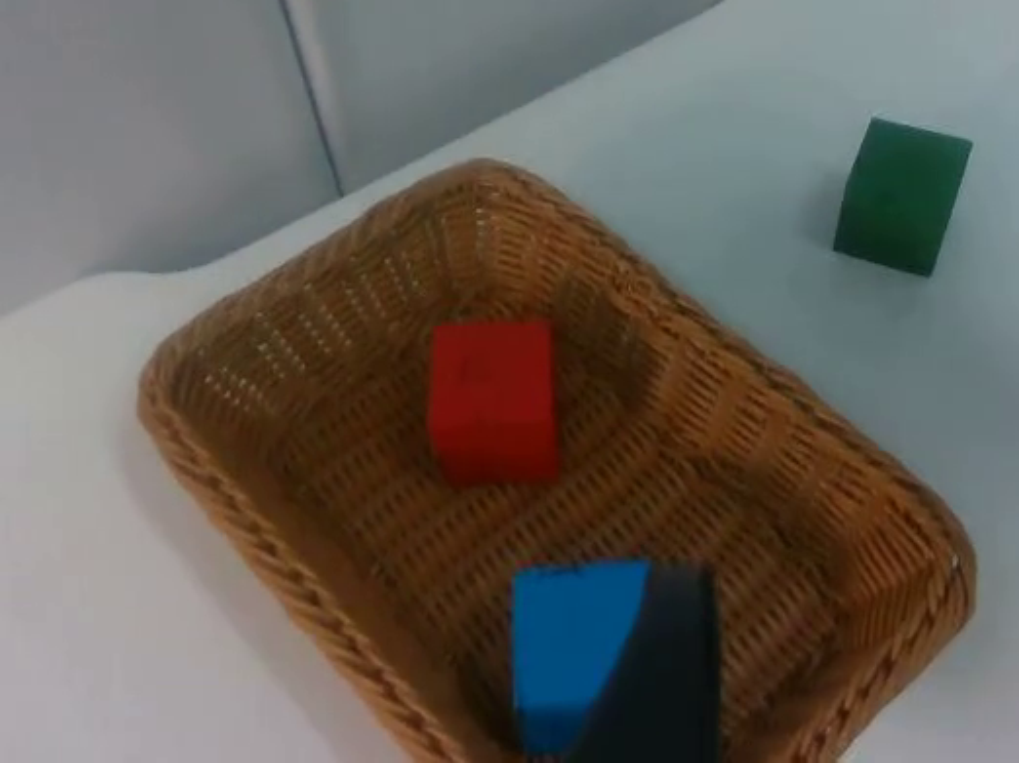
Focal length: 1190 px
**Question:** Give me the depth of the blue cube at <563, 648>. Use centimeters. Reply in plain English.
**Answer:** Relative to the camera, the blue cube at <563, 648> sits at a depth of 40.4 centimeters.

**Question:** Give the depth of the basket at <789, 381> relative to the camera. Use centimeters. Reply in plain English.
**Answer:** Measured from the camera, the basket at <789, 381> is 46.8 centimeters away.

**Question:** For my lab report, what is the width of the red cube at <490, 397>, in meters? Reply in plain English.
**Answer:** The physical width of the red cube at <490, 397> comes out to 0.049 meters.

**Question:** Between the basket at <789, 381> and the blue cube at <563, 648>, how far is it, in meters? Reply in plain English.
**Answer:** Taking depth into account, the blue cube at <563, 648> and the basket at <789, 381> are 0.137 meters apart.

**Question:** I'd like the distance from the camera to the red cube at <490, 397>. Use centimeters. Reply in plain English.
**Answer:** Seen from the camera, the red cube at <490, 397> lies at a depth of 46.6 centimeters.

